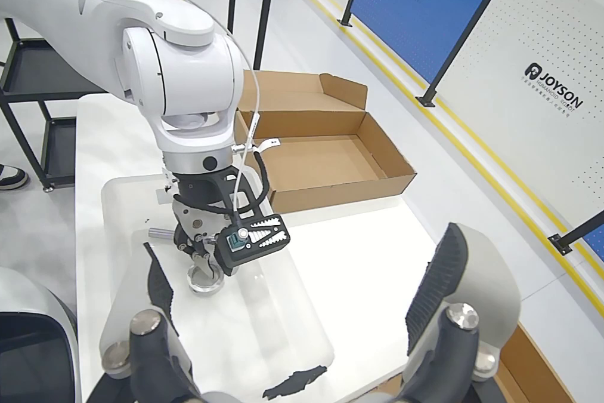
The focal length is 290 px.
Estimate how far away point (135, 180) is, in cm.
38.4
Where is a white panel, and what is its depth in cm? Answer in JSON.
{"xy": [561, 77], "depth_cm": 169.0}
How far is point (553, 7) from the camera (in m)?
1.630
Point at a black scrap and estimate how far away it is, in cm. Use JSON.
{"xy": [294, 378], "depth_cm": 28.9}
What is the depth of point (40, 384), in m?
0.531
